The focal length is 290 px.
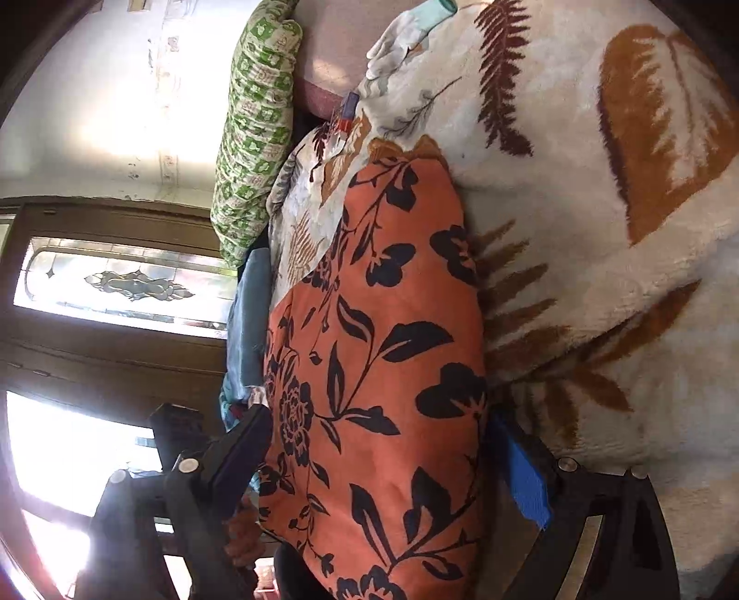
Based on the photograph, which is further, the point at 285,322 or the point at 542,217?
the point at 285,322

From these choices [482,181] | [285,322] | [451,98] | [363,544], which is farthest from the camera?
[285,322]

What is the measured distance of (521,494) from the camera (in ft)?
0.237

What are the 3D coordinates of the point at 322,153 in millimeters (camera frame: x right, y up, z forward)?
(-94, 310, 437)

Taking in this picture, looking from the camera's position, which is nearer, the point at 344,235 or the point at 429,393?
the point at 429,393

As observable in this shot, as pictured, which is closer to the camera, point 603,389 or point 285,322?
point 603,389

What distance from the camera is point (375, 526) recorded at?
4.12 inches

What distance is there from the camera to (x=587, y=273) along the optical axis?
89 millimetres

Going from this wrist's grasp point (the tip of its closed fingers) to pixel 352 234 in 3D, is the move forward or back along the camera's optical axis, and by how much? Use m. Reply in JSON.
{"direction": "forward", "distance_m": 0.033}

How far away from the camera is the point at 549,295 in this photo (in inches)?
4.12

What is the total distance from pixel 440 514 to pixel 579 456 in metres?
0.057

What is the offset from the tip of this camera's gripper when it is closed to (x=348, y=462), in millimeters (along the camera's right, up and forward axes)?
(-15, -33, 2)

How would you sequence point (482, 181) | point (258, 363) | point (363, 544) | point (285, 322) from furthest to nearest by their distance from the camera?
point (258, 363)
point (285, 322)
point (482, 181)
point (363, 544)

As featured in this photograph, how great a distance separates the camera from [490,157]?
14.0 cm

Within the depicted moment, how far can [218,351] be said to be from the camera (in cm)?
106.4

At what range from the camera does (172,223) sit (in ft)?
3.278

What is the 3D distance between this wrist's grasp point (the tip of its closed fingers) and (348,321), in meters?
0.045

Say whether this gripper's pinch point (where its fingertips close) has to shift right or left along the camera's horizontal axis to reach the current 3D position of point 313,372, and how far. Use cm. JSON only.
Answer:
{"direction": "left", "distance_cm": 4.1}

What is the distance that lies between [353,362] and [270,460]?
18.1 cm

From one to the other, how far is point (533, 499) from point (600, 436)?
0.119 ft

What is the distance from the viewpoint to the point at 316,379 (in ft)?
0.567

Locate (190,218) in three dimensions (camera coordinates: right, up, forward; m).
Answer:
(-0.855, 0.499, 1.049)

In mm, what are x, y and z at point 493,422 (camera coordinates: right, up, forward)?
(47, -39, 101)

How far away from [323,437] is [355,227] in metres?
0.125

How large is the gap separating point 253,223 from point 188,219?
753 mm

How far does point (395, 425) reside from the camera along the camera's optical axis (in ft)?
0.347

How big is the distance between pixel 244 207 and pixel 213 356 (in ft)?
2.389
